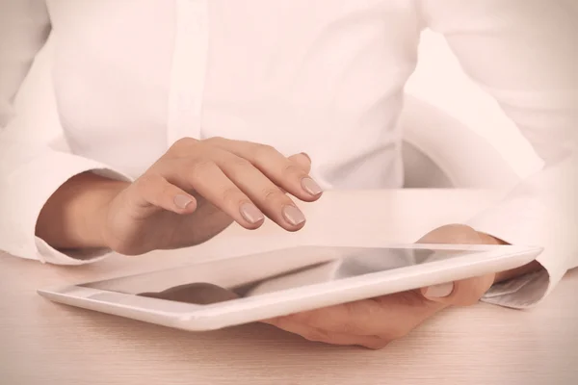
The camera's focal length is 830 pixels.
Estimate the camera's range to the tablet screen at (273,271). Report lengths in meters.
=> roughly 0.502 meters
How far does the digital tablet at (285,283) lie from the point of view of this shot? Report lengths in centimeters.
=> roughly 44.9 centimeters
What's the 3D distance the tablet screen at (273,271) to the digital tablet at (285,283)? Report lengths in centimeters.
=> roughly 5.3 centimeters
